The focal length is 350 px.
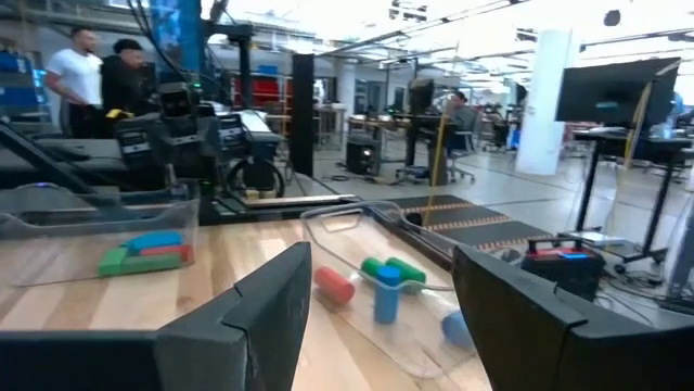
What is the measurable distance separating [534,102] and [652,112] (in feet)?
10.384

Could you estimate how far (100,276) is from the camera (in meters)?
0.483

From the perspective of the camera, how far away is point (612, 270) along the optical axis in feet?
9.302

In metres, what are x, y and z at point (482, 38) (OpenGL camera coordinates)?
(2.139, 2.654, -5.866)

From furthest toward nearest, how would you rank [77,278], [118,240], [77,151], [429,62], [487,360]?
[429,62], [77,151], [118,240], [77,278], [487,360]

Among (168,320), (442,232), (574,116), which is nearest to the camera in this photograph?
(168,320)

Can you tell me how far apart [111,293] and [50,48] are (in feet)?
19.944

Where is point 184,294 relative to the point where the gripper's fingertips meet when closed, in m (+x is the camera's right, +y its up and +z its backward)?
(-0.232, -0.110, -0.347)

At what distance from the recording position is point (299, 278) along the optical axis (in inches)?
3.54

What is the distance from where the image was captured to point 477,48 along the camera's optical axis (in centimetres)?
590.6

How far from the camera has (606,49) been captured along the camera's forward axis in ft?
17.292

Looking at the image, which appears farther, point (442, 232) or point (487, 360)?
point (442, 232)

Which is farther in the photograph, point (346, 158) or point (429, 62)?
point (429, 62)

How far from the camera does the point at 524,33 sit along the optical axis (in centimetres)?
578.7

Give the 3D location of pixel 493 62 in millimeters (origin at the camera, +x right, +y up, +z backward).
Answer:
(2363, 2276, -5930)

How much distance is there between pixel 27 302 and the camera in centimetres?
41.4

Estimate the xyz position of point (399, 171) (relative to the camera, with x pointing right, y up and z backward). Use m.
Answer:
(0.697, 0.397, -5.460)

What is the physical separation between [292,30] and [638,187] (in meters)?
5.022

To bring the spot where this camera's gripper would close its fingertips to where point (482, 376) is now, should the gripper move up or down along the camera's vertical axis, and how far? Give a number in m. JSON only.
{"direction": "down", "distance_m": 0.160}

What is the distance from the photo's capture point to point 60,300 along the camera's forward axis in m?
0.424

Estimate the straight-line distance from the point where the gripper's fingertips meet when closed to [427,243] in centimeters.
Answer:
54.9

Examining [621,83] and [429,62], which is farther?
[429,62]

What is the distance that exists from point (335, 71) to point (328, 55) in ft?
0.878

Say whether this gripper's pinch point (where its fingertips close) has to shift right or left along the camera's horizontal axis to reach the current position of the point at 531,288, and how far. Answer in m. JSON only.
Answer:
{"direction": "right", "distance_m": 0.026}

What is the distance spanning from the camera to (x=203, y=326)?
59 mm

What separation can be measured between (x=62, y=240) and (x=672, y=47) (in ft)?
22.311

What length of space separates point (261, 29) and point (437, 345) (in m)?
5.972
